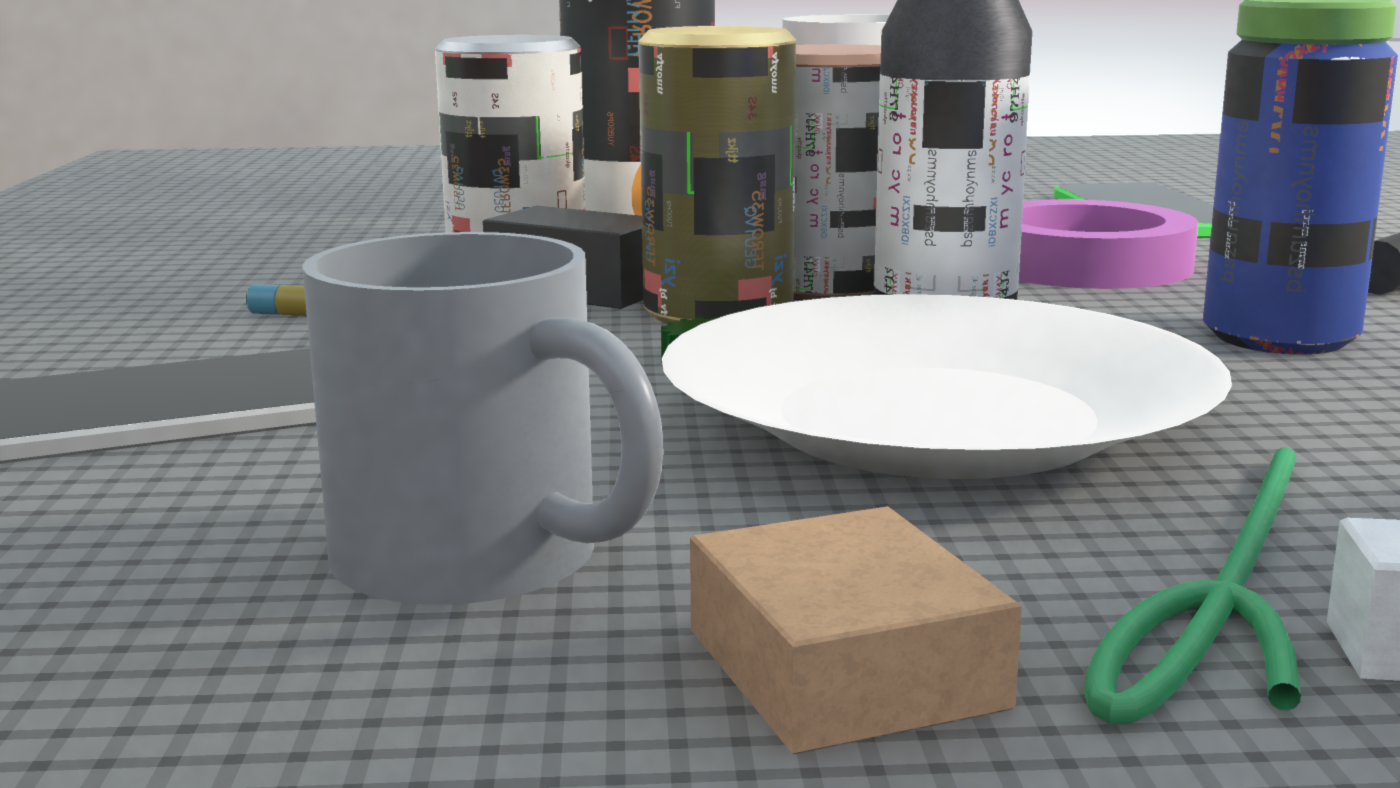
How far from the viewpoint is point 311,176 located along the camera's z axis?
3.438ft

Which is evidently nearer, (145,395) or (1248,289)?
(145,395)

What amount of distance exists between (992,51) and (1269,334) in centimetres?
15.5

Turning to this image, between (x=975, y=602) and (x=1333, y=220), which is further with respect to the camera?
(x=1333, y=220)

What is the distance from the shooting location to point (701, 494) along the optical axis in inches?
17.56

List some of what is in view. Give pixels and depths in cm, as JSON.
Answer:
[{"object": "can", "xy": [717, 169], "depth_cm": 60.8}, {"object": "box", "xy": [852, 627], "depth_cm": 30.2}]

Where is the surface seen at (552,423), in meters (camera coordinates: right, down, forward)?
(-0.037, 0.007, 0.374)

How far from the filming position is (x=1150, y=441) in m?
0.489

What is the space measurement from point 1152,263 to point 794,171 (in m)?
0.186

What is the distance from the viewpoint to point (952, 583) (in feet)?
1.058

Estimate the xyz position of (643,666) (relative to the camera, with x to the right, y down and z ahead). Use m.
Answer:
(-0.013, 0.062, 0.341)

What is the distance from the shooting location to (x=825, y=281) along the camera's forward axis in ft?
2.201

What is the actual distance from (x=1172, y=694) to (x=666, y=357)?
9.04 inches

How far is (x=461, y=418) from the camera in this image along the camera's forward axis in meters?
0.360

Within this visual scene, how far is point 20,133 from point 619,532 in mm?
3373

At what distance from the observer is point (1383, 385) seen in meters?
0.547

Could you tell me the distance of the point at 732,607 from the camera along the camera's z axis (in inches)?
12.88

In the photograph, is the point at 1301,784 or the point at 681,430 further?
the point at 681,430
